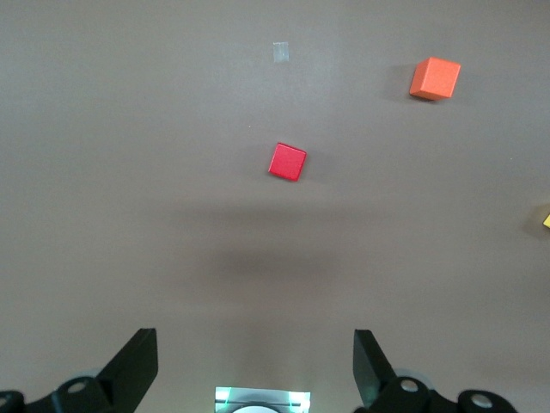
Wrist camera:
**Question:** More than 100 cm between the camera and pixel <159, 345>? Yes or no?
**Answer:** no

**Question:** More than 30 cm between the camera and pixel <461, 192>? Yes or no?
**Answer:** yes

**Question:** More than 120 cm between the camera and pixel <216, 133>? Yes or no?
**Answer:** no

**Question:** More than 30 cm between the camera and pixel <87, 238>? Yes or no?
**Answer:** yes

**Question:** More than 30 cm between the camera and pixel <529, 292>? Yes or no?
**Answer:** yes

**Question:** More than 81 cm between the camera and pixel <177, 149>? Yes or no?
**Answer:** no

